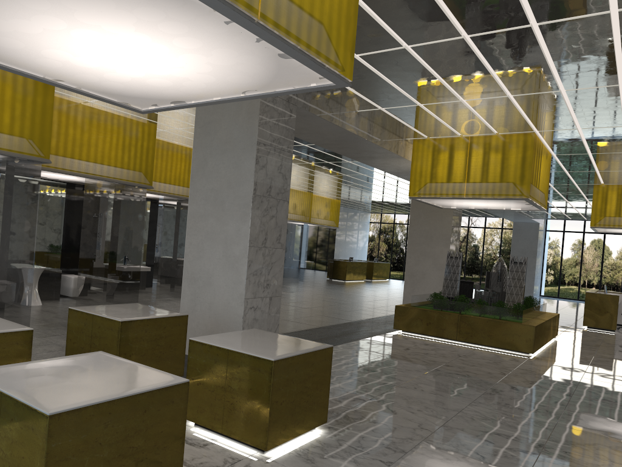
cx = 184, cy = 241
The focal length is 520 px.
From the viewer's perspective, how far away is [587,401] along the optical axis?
9.66 m

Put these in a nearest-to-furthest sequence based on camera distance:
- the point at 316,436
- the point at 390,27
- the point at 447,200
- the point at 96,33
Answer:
the point at 96,33 < the point at 316,436 < the point at 390,27 < the point at 447,200

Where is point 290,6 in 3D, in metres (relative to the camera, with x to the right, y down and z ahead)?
(0.88, -1.94, 4.29)

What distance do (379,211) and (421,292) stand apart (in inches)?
1059

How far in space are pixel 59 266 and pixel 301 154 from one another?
9.97 m

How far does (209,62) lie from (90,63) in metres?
1.25

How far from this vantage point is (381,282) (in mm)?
40696

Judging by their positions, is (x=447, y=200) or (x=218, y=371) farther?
(x=447, y=200)

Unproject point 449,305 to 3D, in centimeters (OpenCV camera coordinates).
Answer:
(784, 190, 1539)

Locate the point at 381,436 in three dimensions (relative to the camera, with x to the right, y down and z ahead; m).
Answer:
(2.64, 2.62, 6.98)

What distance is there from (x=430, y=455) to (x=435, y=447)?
337 millimetres

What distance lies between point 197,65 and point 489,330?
43.1 feet

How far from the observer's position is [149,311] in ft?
28.7

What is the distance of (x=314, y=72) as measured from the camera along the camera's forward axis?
16.4ft

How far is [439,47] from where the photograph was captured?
854 centimetres

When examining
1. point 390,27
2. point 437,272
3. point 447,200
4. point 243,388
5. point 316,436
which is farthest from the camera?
point 437,272

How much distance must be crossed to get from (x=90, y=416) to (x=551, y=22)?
8.15 metres

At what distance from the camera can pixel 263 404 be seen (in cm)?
597

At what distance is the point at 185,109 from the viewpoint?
46.6 feet

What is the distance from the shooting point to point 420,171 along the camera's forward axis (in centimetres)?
1542

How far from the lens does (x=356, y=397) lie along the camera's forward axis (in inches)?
343

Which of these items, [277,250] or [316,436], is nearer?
[316,436]
